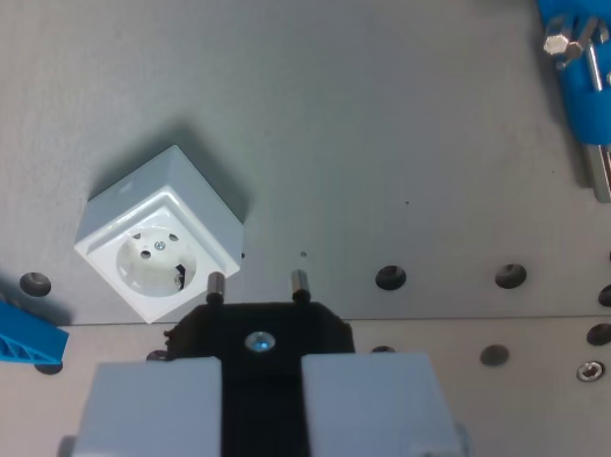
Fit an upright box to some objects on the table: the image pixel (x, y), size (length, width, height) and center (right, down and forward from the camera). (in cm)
1. white power socket: [157, 236]; [6.1, 6.1, 5.0]; [-7.4, 0.0, 36.5] cm

